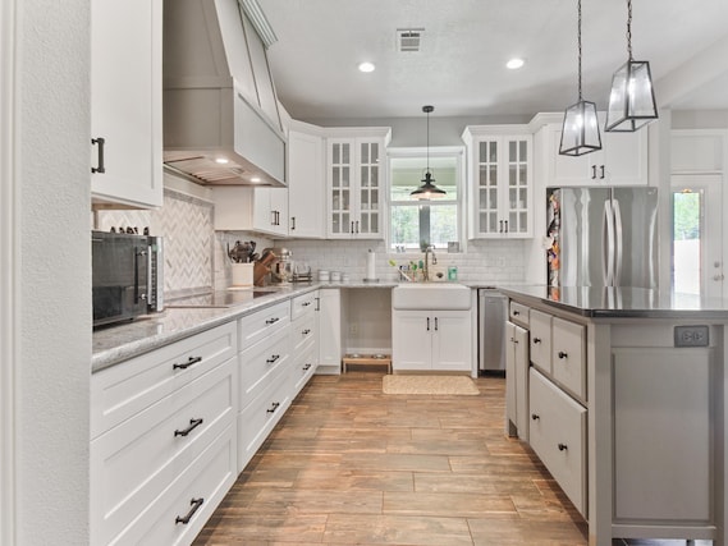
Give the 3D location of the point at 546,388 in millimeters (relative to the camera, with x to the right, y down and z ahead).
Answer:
(852, 536, 2023)

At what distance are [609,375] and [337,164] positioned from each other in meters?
3.65

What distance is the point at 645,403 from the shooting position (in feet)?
5.08

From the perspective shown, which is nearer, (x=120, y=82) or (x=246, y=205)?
(x=120, y=82)

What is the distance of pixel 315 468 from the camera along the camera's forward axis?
2.28m

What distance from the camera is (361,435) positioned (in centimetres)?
274

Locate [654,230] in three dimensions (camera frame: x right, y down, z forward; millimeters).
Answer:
(2734, -397, 4089)

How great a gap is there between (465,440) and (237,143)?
214cm

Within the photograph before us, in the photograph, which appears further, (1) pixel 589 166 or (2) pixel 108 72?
(1) pixel 589 166

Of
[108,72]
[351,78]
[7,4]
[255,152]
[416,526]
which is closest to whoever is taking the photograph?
[7,4]

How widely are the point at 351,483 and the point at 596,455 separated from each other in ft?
3.70

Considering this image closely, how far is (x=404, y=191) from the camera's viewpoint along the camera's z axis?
16.8 ft

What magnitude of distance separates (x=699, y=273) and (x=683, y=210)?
67 centimetres

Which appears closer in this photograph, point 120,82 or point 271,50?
point 120,82

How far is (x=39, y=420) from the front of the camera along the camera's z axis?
0.74 meters

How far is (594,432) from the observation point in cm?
154

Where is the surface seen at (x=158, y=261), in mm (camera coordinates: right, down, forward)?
(-825, -46, 1750)

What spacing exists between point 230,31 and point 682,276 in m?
4.80

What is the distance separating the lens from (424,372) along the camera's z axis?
13.9 ft

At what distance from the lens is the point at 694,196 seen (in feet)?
14.8

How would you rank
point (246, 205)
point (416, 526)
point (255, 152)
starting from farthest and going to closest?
point (246, 205), point (255, 152), point (416, 526)

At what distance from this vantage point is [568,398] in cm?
177

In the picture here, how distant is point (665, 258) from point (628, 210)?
652 millimetres
